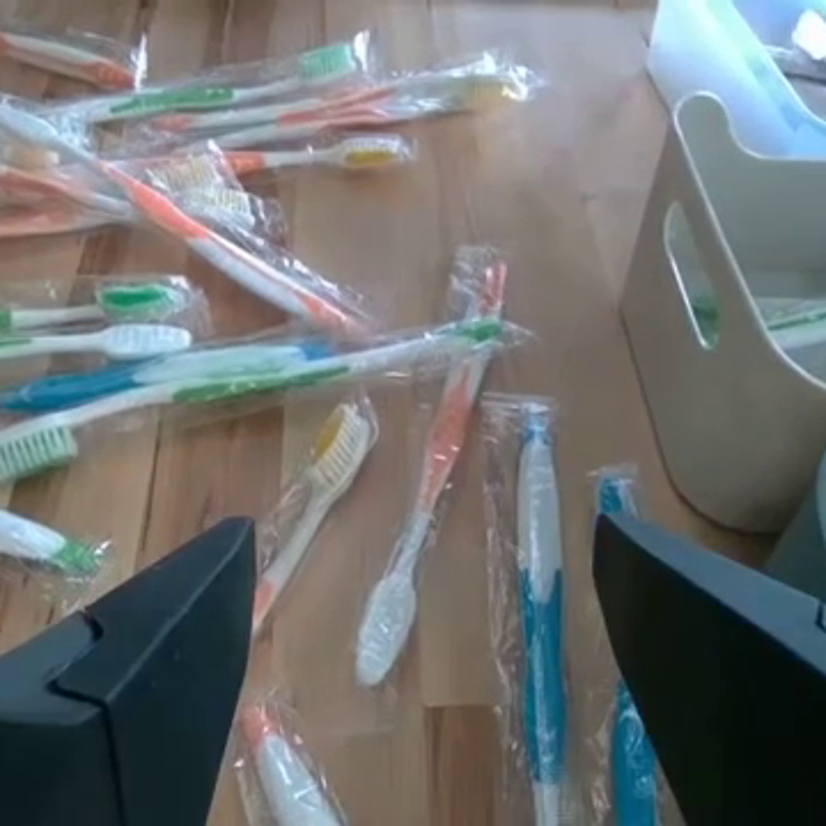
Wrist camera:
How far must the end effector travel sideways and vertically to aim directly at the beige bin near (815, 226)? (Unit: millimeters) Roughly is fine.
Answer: right by 171, then up by 21
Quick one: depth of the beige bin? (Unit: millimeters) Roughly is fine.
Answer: 301
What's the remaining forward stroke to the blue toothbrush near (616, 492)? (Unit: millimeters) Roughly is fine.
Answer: 124
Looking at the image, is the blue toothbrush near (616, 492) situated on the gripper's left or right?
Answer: right
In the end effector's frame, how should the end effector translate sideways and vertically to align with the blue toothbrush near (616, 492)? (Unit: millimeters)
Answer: right by 70, then down by 54
